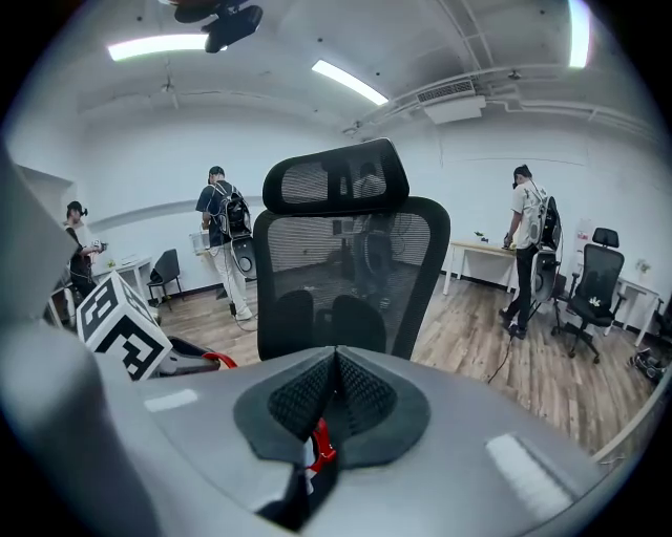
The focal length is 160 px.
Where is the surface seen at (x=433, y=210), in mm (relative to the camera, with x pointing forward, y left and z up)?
(281, -199, 119)

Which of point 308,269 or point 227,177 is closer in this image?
point 308,269

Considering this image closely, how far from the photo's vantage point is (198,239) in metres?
1.73

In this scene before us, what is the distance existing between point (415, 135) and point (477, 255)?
2.68 m

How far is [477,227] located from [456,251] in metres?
0.57

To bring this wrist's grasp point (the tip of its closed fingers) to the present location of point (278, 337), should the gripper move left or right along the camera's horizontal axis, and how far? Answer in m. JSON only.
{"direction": "left", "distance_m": 0.154}

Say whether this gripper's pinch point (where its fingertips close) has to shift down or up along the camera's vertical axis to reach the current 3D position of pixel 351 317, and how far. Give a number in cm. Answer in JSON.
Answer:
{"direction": "down", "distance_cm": 5.9}

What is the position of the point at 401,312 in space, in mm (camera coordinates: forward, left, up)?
(315, -141, -92)

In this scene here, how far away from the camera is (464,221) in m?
2.33

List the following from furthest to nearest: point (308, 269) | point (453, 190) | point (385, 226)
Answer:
point (453, 190)
point (308, 269)
point (385, 226)

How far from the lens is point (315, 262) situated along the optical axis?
390mm

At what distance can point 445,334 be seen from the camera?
1.24 metres

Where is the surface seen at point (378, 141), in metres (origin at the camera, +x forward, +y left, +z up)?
(0.279, -0.093, 0.273)

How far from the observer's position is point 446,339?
117.5 centimetres

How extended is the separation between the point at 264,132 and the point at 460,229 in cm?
387.5

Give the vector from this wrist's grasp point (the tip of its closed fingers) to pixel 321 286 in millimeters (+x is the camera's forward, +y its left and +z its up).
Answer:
(276, 25, 9)

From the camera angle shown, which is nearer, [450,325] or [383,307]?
[383,307]

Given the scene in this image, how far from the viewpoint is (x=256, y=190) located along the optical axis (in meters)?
2.37

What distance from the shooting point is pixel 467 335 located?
1.17 m

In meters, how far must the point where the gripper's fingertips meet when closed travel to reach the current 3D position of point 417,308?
0.27

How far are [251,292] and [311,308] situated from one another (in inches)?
88.65

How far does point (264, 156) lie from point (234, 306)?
2436 mm

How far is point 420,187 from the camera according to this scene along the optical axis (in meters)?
2.81

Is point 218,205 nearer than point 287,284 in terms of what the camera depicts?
No

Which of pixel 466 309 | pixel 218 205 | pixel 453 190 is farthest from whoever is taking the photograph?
pixel 453 190

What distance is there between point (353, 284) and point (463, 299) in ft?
7.47

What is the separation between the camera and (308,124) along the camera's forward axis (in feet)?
8.11
